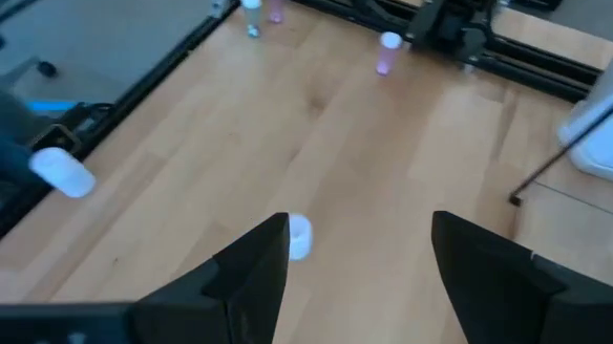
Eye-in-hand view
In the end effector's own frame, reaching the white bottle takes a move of 5 cm left, 12 cm down and 19 cm forward.
